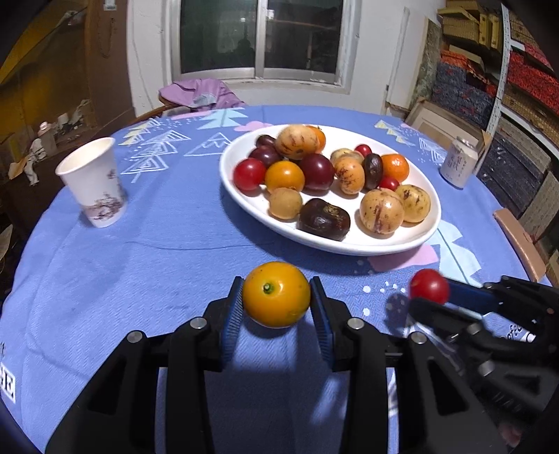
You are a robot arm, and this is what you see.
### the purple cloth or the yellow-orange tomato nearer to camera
The yellow-orange tomato is closer.

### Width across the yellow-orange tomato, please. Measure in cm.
That'd be about 3cm.

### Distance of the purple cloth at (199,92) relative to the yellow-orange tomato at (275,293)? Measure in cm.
My estimate is 105cm.

